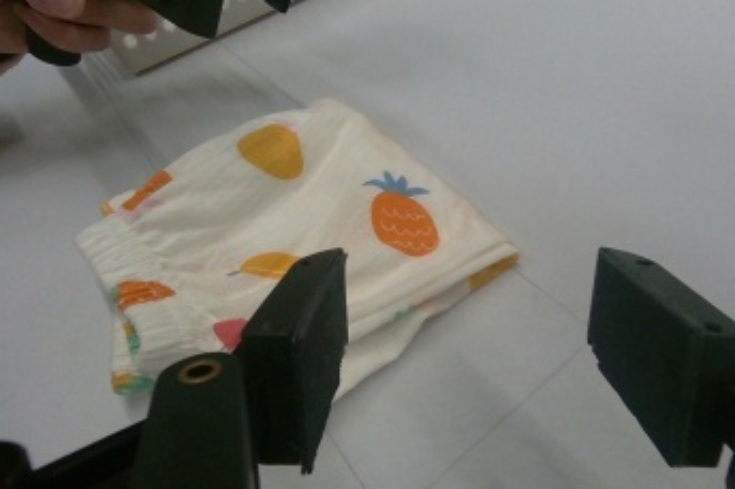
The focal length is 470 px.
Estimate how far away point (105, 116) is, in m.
0.318
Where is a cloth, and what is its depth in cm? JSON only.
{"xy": [295, 214], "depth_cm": 20.1}
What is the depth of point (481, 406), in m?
0.154
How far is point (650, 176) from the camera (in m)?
0.208
